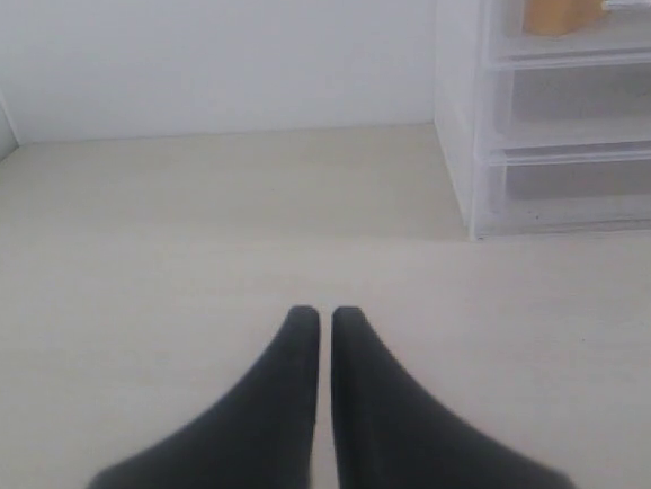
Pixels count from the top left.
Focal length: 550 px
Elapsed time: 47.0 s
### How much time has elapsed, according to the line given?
The elapsed time is 47.0 s.

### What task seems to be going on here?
No clear task; the gripper is holding nothing

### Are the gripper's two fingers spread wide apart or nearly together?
The two fingers are nearly together, with only a narrow gap between them.

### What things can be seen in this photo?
White shelved unit, tan object, pale surface, white wall, dark gripper fingers

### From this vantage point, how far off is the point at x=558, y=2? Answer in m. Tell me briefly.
Approximately 0.398 meters.

